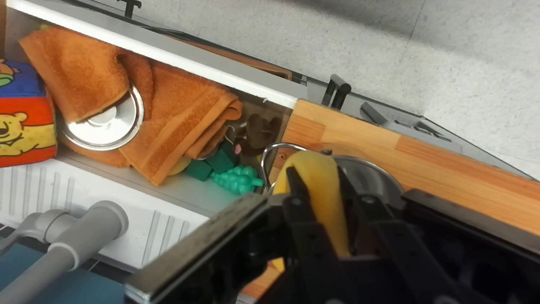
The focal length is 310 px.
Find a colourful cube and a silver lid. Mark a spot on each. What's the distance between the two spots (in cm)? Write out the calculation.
Colourful cube: pixel (27, 110), depth ≈ 32.2 cm
Silver lid: pixel (110, 127), depth ≈ 39.9 cm
Gap in the image plane ≈ 4.8 cm
Depth gap = 39.9 - 32.2 = 7.7 cm
Total distance = √(gap in the image plane² + depth gap²) = √(4.8² + 7.7²) = 9.1 cm
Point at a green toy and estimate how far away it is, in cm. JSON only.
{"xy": [238, 179], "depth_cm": 45.1}
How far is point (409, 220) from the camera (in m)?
0.118
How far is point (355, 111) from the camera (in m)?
0.527
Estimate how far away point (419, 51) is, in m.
0.834
